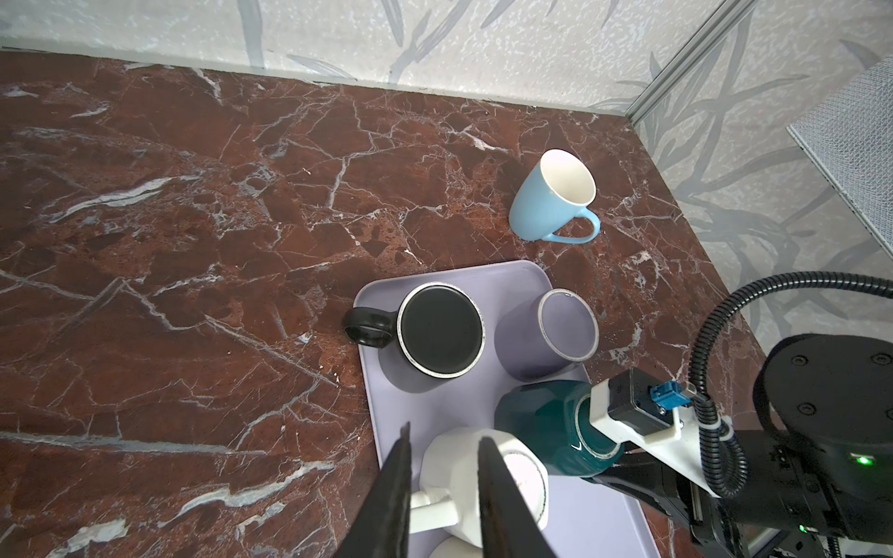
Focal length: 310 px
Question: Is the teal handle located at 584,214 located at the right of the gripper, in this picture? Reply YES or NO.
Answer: YES

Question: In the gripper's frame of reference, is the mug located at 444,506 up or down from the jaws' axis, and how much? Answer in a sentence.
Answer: The gripper's vertical error to the mug located at 444,506, expressed in its own frame, is 15.5 cm down.

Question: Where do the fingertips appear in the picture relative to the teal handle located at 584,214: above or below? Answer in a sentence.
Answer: The fingertips appear below the teal handle located at 584,214 in the picture.

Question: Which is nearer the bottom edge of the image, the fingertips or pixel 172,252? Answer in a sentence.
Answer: The fingertips are closer to the bottom edge than pixel 172,252.

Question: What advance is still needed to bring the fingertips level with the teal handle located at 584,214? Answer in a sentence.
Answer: Counting only the direction the gripper points, the teal handle located at 584,214 is ahead of the jaw tips by 32.8 cm.

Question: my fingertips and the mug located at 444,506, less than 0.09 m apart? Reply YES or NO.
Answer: NO

